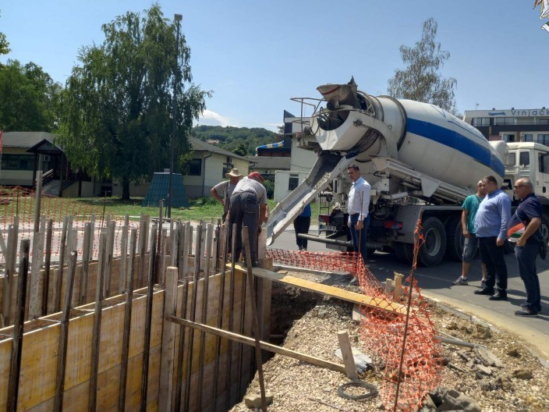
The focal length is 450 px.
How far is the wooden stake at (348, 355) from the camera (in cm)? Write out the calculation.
Edges: (341, 331), (352, 379)
Actual size ~ 39.1 cm
Size in the image = sqrt((352 - 341)**2 + (379 - 331)**2) = 49 px
Depth = focal length * actual size / size in the image = 450 * 39.1 / 49 = 359.1 cm
